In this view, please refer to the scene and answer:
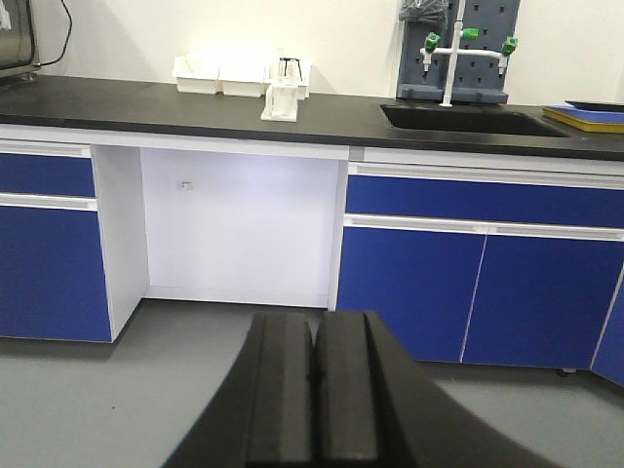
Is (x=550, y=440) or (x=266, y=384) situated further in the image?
(x=550, y=440)

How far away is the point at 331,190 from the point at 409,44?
2.090ft

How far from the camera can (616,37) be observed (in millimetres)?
1810

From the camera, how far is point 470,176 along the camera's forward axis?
4.123ft

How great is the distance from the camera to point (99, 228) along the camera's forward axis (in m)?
1.335

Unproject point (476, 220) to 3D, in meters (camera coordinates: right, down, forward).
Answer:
(0.441, 0.007, 1.300)

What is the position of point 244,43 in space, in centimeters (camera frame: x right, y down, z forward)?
(-25.4, -66.1, 183.2)

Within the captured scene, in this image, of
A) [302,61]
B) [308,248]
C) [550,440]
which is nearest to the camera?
[550,440]

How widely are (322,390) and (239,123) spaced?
1.225 meters

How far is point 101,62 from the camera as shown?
186.9cm

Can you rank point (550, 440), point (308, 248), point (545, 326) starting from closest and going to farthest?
point (550, 440) < point (545, 326) < point (308, 248)

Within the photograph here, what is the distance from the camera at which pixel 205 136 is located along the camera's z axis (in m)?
1.210

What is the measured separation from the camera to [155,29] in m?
1.821

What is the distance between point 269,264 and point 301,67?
0.757 metres

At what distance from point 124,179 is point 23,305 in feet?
1.511

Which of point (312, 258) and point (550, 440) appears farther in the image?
point (312, 258)

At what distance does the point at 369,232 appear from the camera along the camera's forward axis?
1316mm

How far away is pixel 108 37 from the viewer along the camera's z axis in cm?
183.5

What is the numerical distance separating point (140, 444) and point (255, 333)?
4.341ft

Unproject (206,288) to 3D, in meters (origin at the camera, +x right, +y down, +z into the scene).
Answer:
(-0.392, 0.260, 1.798)

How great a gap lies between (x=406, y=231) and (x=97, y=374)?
1002 millimetres

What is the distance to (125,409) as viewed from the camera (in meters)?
1.329

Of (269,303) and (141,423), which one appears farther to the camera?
(269,303)
